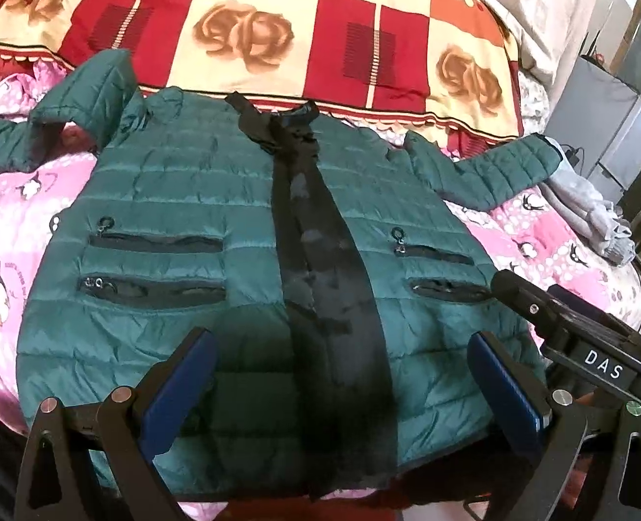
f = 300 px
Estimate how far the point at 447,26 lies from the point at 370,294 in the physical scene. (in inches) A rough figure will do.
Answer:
Approximately 28 in
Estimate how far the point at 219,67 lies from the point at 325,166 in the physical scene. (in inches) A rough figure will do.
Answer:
Approximately 13 in
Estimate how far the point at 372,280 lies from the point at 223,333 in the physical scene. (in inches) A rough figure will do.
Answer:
Approximately 5 in
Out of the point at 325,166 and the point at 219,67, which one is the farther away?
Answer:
The point at 219,67
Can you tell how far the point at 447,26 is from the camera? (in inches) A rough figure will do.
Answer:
Approximately 20 in
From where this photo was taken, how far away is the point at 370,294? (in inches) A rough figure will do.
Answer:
Approximately 9 in
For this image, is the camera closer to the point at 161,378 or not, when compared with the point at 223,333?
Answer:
Yes
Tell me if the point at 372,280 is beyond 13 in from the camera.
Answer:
No
